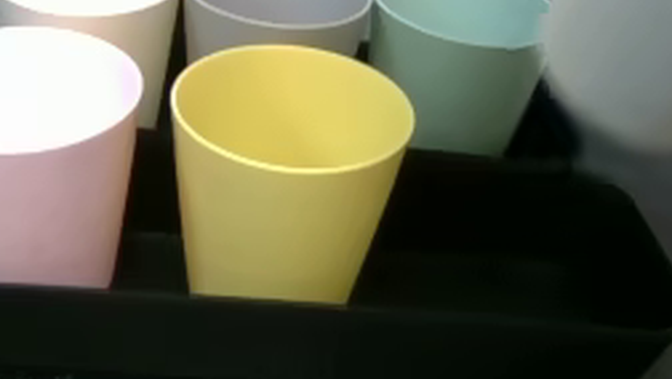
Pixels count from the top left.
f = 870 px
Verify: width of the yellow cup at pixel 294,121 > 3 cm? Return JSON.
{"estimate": true}
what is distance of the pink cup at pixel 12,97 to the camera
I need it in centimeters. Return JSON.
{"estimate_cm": 29.4}
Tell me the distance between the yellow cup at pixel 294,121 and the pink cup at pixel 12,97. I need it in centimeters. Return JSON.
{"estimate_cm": 9.7}
